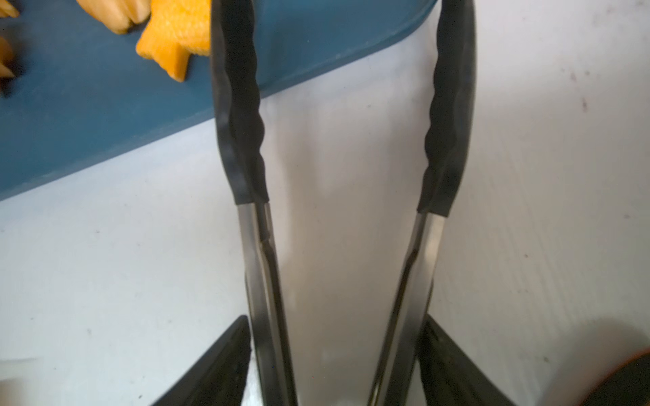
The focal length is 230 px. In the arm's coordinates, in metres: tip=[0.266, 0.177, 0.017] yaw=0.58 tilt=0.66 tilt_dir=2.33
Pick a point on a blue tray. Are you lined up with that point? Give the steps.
Blue tray: at (93, 102)
Going straight down, the gripper lands at: (334, 319)
Gap right in the picture ≈ -0.144 m
Gap up in the picture ≈ 0.109 m
Picture right, in the arm's axes = (cos(yaw), sin(yaw)) = (cos(0.58), sin(0.58)) = (0.836, 0.548)
Picture up, in the arm's axes = (-sin(yaw), cos(yaw)) = (-0.548, 0.836)
Move = gap right · picture right + gap up · picture up = -0.144 · (0.836, 0.548) + 0.109 · (-0.548, 0.836) = (-0.180, 0.012) m
New position = tip + move = (0.266, 0.177) + (-0.180, 0.012) = (0.086, 0.189) m
Length of the move = √((-0.180)² + 0.012²) = 0.180 m
Lined up (within 0.02 m)? 0.180 ≥ 0.02, so no
